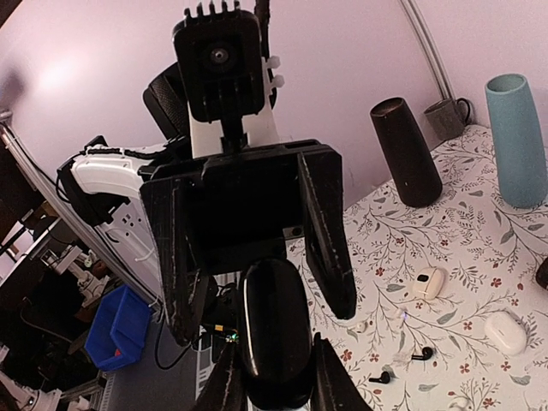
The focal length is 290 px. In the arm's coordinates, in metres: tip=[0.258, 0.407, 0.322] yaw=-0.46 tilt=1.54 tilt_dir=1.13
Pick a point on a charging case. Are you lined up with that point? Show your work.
Charging case: pixel (509, 336)
Where the gripper would land if lowered straight down: (278, 353)
Error right in the image ≈ 0.150 m
Error up in the image ≈ 0.087 m
Image right, in the arm's axes = (cos(yaw), sin(yaw)) = (cos(-0.46), sin(-0.46)) = (0.896, -0.444)
Image up, in the arm's axes = (-sin(yaw), cos(yaw)) = (0.444, 0.896)
Move = error right × image right + error up × image up = 0.150 × (0.896, -0.444) + 0.087 × (0.444, 0.896) = (0.173, 0.011) m
New position = tip + move = (0.258, 0.407) + (0.173, 0.011) = (0.431, 0.418) m
Length of the move = √(0.173² + 0.011²) = 0.173 m
Lined up (within 0.02 m)? 0.173 ≥ 0.02, so no
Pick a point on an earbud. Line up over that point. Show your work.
Earbud: pixel (385, 377)
Where the gripper would land if lowered straight down: (278, 353)
Error right in the image ≈ -0.014 m, after correcting for the viewing angle (in raw pixels, the point is right of the landing spot)
Error up in the image ≈ 0.121 m, after correcting for the viewing angle (in raw pixels, the point is below the landing spot)
Image right, in the arm's axes = (cos(yaw), sin(yaw)) = (cos(-0.46), sin(-0.46)) = (0.896, -0.444)
Image up, in the arm's axes = (-sin(yaw), cos(yaw)) = (0.444, 0.896)
Move = error right × image right + error up × image up = -0.014 × (0.896, -0.444) + 0.121 × (0.444, 0.896) = (0.041, 0.115) m
New position = tip + move = (0.258, 0.407) + (0.041, 0.115) = (0.299, 0.522) m
Length of the move = √(0.041² + 0.115²) = 0.122 m
Lined up to begin with (within 0.02 m)? 0.122 ≥ 0.02, so no
